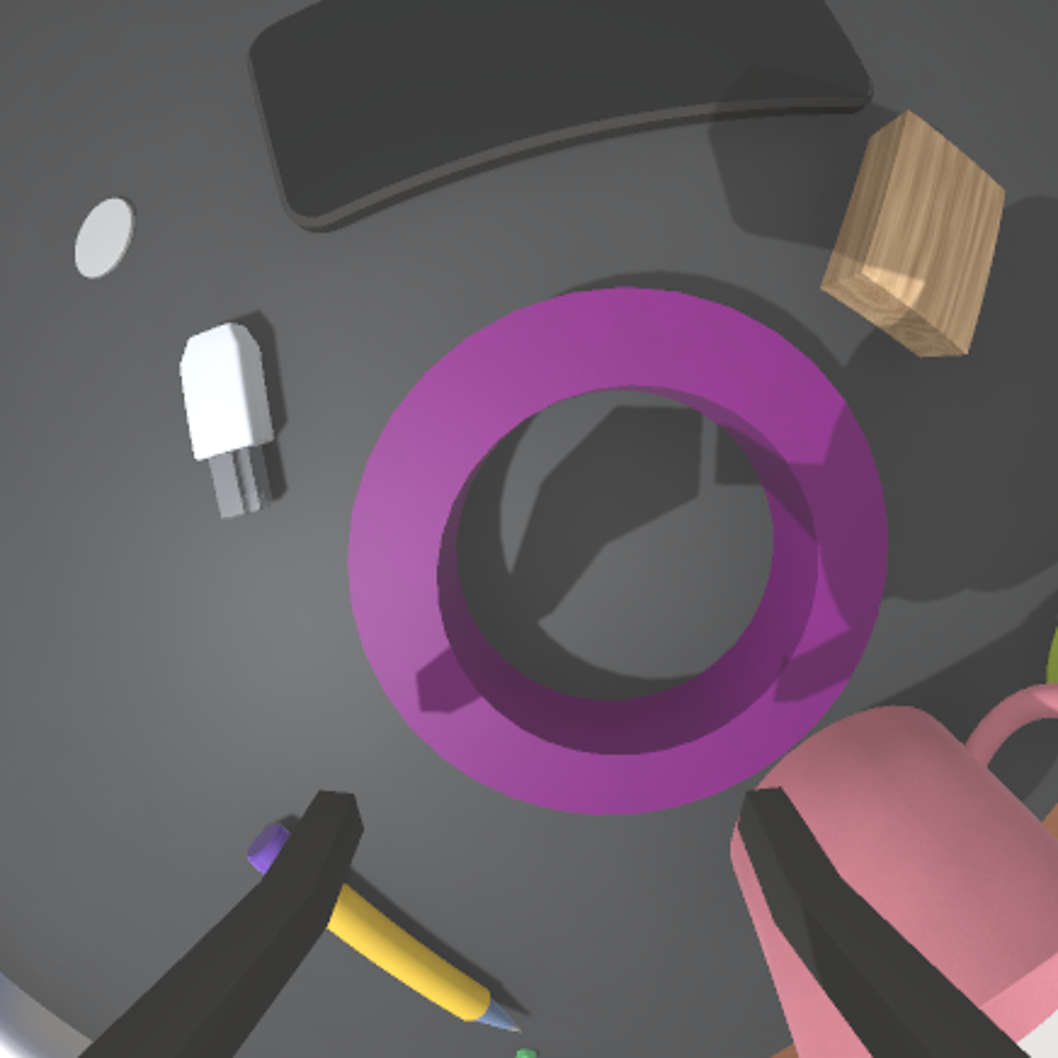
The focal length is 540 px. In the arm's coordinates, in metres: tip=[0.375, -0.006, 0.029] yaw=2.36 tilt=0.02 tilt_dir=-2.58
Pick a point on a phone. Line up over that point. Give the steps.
Phone: pixel (539, 59)
Going straight down, the gripper lands at: (548, 674)
Offset right in the picture ≈ -0.001 m
Offset up in the picture ≈ 0.148 m
Picture right, in the arm's axes = (cos(yaw), sin(yaw)) = (cos(2.36), sin(2.36)) = (-0.710, 0.704)
Picture up, in the arm's axes = (-sin(yaw), cos(yaw)) = (-0.704, -0.710)
Move = offset right * picture right + offset up * picture up = -0.001 * (-0.710, 0.704) + 0.148 * (-0.704, -0.710) = (-0.103, -0.106) m
New position = tip + move = (0.375, -0.006) + (-0.103, -0.106) = (0.272, -0.112) m
Length of the move = sqrt((-0.103)^2 + (-0.106)^2) = 0.148 m
Already lined up (within 0.02 m)? 0.148 >= 0.02, so no
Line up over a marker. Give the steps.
Marker: pixel (394, 947)
Going straight down, the gripper lands at: (548, 674)
Offset right in the picture ≈ -0.053 m
Offset up in the picture ≈ -0.104 m
Picture right, in the arm's axes = (cos(yaw), sin(yaw)) = (cos(2.36), sin(2.36)) = (-0.710, 0.704)
Picture up, in the arm's axes = (-sin(yaw), cos(yaw)) = (-0.704, -0.710)
Move = offset right * picture right + offset up * picture up = -0.053 * (-0.710, 0.704) + (-0.104) * (-0.704, -0.710) = (0.111, 0.037) m
New position = tip + move = (0.375, -0.006) + (0.111, 0.037) = (0.486, 0.031) m
Length of the move = sqrt(0.111^2 + 0.037^2) = 0.117 m
Already lined up (within 0.02 m)? 0.117 >= 0.02, so no
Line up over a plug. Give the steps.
Plug: pixel (229, 416)
Going straight down, the gripper lands at: (548, 674)
Offset right in the picture ≈ -0.070 m
Offset up in the picture ≈ 0.067 m
Picture right, in the arm's axes = (cos(yaw), sin(yaw)) = (cos(2.36), sin(2.36)) = (-0.710, 0.704)
Picture up, in the arm's axes = (-sin(yaw), cos(yaw)) = (-0.704, -0.710)
Move = offset right * picture right + offset up * picture up = -0.070 * (-0.710, 0.704) + 0.067 * (-0.704, -0.710) = (0.003, -0.097) m
New position = tip + move = (0.375, -0.006) + (0.003, -0.097) = (0.378, -0.103) m
Length of the move = sqrt(0.003^2 + (-0.097)^2) = 0.097 m
Already lined up (within 0.02 m)? 0.097 >= 0.02, so no
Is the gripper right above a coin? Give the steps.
Coin: pixel (105, 239)
Going straight down, the gripper lands at: (548, 674)
Offset right in the picture ≈ -0.121 m
Offset up in the picture ≈ 0.126 m
Picture right, in the arm's axes = (cos(yaw), sin(yaw)) = (cos(2.36), sin(2.36)) = (-0.710, 0.704)
Picture up, in the arm's axes = (-sin(yaw), cos(yaw)) = (-0.704, -0.710)
Move = offset right * picture right + offset up * picture up = -0.121 * (-0.710, 0.704) + 0.126 * (-0.704, -0.710) = (-0.003, -0.175) m
New position = tip + move = (0.375, -0.006) + (-0.003, -0.175) = (0.372, -0.181) m
Length of the move = sqrt((-0.003)^2 + (-0.175)^2) = 0.175 m
Lined up (within 0.02 m)? 0.175 >= 0.02, so no
